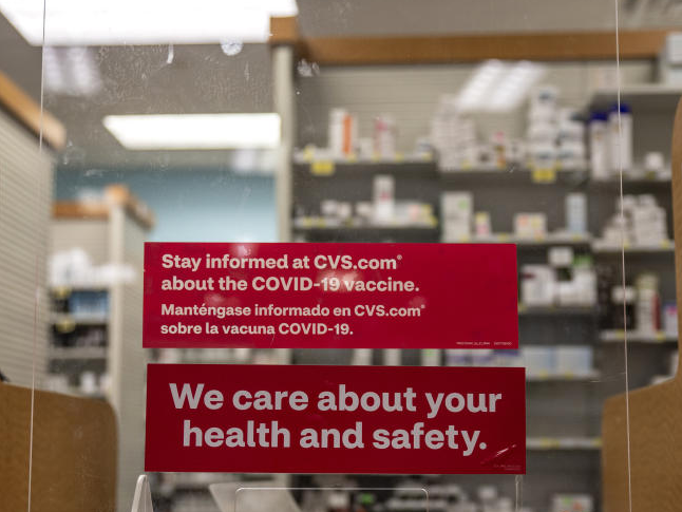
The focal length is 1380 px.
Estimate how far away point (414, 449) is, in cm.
126.1
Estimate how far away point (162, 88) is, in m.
1.373
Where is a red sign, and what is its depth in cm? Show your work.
Position in the image: (336, 418)
Edge pixels: (149, 418), (523, 421)
Apparent span = sqrt((523 - 149)^2 + (421 - 418)^2) = 374 px
Physical span ≈ 34.3 cm
Distance from the camera = focal length * physical span / apparent span = 1380 * 34.3 / 374 = 126.6 cm
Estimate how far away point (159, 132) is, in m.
1.392
